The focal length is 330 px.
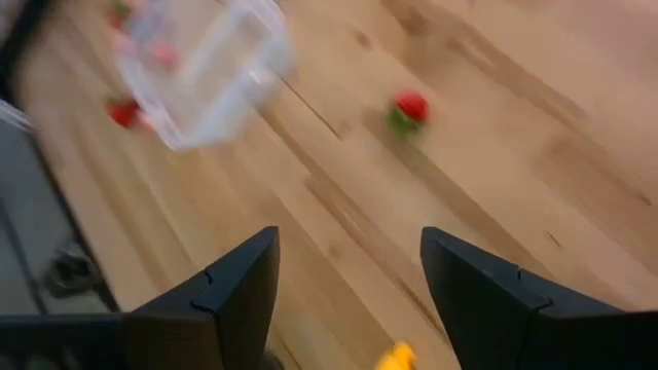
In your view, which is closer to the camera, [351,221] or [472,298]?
[472,298]

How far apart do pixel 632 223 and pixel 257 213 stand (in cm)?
30.7

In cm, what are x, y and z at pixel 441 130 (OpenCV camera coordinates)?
(9.5, -4.7, 27.9)

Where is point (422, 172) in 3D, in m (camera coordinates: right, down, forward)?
(0.079, -0.012, 0.283)

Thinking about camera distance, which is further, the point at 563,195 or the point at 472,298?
the point at 563,195

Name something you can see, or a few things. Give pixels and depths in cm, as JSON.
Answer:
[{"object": "strawberry", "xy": [410, 107], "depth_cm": 27.9}]

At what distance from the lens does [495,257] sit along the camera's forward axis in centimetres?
8.2

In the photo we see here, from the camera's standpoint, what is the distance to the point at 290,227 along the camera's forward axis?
332 mm

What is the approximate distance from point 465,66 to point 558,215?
0.136 m

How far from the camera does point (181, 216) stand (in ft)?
1.300

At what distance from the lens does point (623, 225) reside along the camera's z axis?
8.84 inches

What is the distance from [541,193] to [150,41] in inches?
18.79

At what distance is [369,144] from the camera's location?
304 mm

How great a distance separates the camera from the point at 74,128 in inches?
19.76

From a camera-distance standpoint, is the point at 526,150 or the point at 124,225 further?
the point at 124,225

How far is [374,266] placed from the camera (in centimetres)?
29.5

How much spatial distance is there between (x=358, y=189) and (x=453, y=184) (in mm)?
82

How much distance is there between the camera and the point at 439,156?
27.8cm
